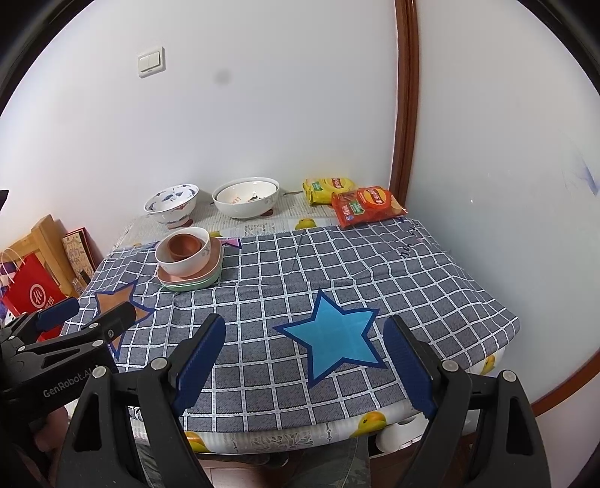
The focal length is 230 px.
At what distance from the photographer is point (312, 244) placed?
1.726 ft

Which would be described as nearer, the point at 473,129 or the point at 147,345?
the point at 147,345

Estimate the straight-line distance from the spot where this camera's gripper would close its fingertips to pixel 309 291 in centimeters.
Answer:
28.3

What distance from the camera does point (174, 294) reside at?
0.389 meters

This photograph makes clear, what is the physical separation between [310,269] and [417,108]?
0.647 metres

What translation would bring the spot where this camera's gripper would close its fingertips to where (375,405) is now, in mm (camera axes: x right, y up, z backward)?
(93, -162, -121)

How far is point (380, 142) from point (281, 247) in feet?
1.771

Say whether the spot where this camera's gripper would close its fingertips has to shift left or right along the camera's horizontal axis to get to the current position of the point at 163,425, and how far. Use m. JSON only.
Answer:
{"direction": "left", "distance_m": 0.043}

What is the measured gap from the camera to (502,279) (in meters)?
0.408

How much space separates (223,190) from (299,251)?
0.340 metres

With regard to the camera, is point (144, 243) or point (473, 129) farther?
point (144, 243)

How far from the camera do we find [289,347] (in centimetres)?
33.0

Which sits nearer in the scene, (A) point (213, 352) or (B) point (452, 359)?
(A) point (213, 352)

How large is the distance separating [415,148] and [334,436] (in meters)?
0.827

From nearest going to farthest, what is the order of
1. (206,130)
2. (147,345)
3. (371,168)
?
(147,345), (206,130), (371,168)

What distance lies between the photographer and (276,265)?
0.476 m

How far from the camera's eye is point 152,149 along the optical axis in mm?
575

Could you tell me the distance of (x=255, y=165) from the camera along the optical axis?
2.284ft

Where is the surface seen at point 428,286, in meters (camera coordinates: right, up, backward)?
(0.248, -0.061, -0.414)

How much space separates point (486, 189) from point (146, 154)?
1.001 metres

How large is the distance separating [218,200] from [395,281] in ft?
1.702

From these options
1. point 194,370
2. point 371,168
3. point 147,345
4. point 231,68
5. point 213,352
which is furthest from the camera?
point 371,168

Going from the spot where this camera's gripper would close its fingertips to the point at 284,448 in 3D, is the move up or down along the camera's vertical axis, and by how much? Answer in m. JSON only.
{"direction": "down", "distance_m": 0.211}

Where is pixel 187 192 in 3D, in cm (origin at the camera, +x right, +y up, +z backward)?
(-38.1, 20.5, -66.1)

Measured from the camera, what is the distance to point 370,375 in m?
0.286

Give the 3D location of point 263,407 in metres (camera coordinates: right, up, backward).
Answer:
(-0.055, -0.200, -0.254)

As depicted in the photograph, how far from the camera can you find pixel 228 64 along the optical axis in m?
0.479
